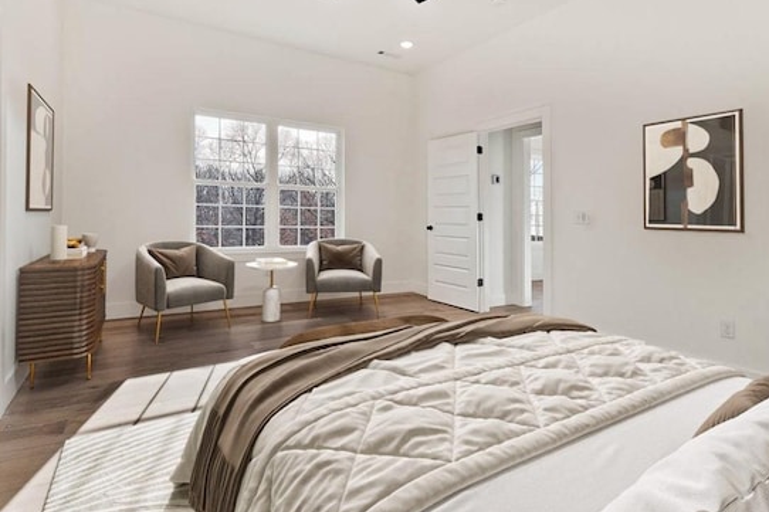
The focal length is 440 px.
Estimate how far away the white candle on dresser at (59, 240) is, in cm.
285.5
